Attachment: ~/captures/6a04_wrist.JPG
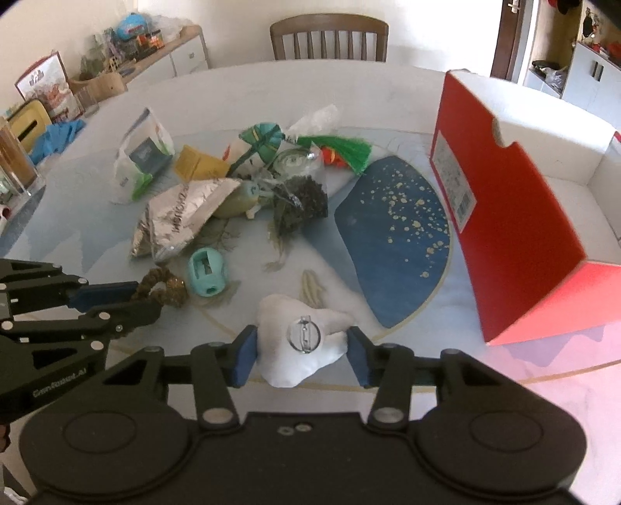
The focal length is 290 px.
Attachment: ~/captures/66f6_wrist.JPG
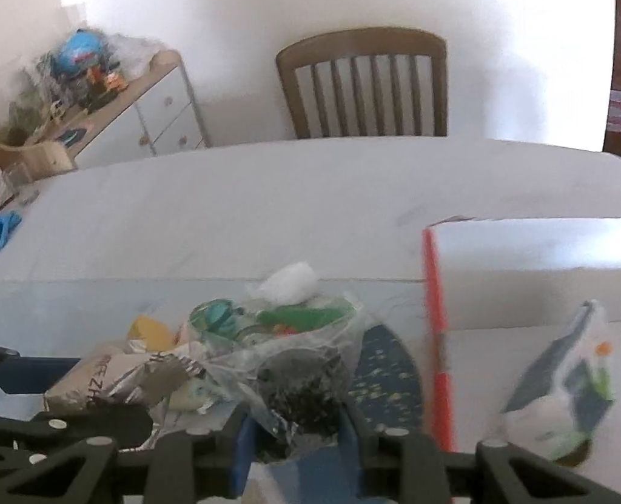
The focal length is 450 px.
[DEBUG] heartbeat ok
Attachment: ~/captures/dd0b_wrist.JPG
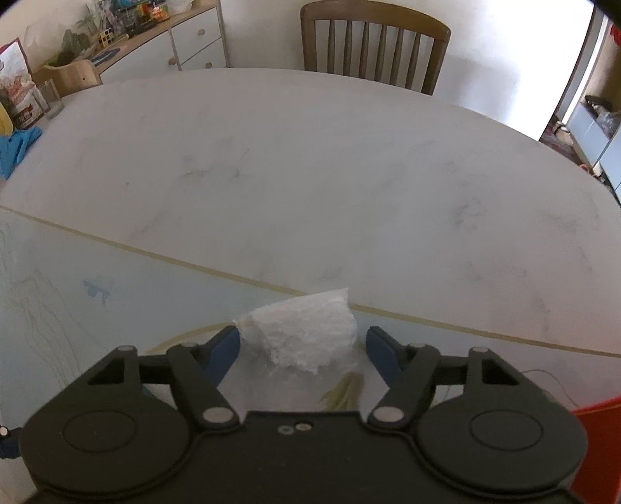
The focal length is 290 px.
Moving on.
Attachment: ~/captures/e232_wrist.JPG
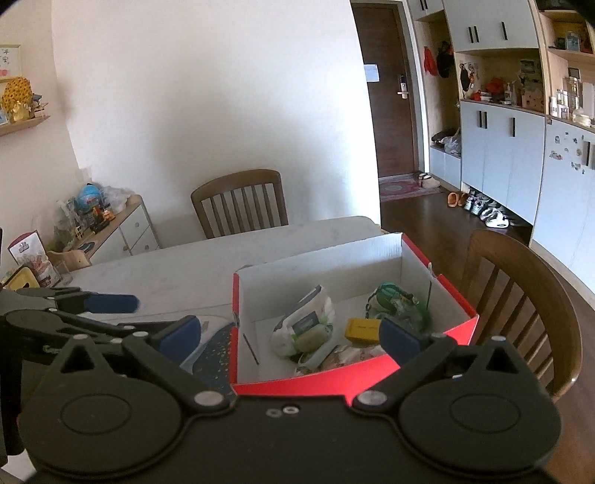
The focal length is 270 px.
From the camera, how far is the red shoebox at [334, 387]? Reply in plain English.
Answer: Maybe 27 centimeters.
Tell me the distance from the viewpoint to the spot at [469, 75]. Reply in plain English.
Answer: 170 centimeters or so.
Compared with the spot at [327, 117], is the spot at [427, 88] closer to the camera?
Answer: no
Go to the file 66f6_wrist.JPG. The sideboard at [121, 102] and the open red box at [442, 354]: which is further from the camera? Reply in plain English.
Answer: That would be the sideboard.
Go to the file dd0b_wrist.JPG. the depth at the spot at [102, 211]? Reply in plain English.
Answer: I'd say 22 centimeters.
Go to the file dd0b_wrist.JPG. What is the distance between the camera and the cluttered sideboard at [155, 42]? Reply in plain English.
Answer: It's roughly 52 centimeters from the lens.
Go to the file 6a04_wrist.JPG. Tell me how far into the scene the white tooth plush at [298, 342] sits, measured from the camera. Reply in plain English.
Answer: Depth: 13 centimeters.
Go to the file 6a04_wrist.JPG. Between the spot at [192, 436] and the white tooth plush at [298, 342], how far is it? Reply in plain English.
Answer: It comes to 9 centimeters.
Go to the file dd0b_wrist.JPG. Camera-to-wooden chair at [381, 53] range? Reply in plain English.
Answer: Looks like 73 centimeters.
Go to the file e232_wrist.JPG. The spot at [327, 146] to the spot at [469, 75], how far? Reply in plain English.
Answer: I get 180 centimeters.
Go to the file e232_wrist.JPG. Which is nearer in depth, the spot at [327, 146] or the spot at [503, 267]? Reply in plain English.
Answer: The spot at [503, 267] is closer.
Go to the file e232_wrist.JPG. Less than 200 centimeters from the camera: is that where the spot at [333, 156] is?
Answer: yes
